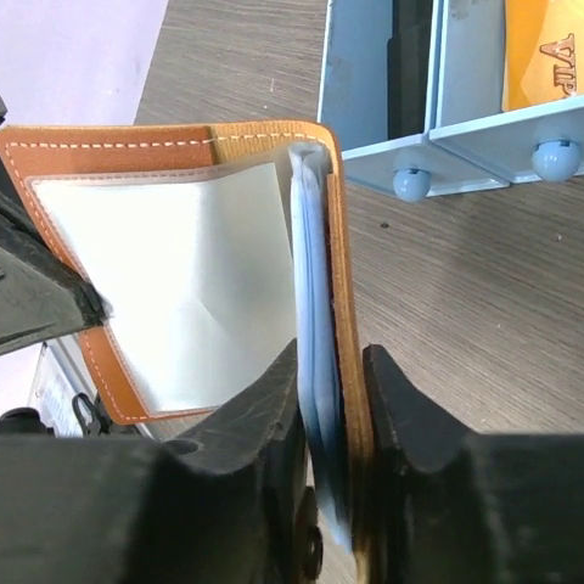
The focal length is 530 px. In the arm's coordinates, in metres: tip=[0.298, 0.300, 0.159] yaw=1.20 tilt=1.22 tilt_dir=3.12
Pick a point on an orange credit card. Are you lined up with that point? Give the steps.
Orange credit card: pixel (565, 33)
Going straight down, the gripper lands at: (546, 373)
Offset right in the picture ≈ 0.034 m
Offset up in the picture ≈ 0.147 m
Picture right, in the arm's axes = (cos(yaw), sin(yaw)) = (cos(1.20), sin(1.20)) = (0.362, 0.932)
Picture up, in the arm's axes = (-sin(yaw), cos(yaw)) = (-0.932, 0.362)
Move = offset right × picture right + offset up × picture up = 0.034 × (0.362, 0.932) + 0.147 × (-0.932, 0.362) = (-0.125, 0.085) m
Target = tip + move = (0.298, 0.300) + (-0.125, 0.085) = (0.173, 0.385) m
Distance to move = √((-0.125)² + 0.085²) = 0.151 m
Lined up (within 0.02 m)? 0.151 ≥ 0.02, so no
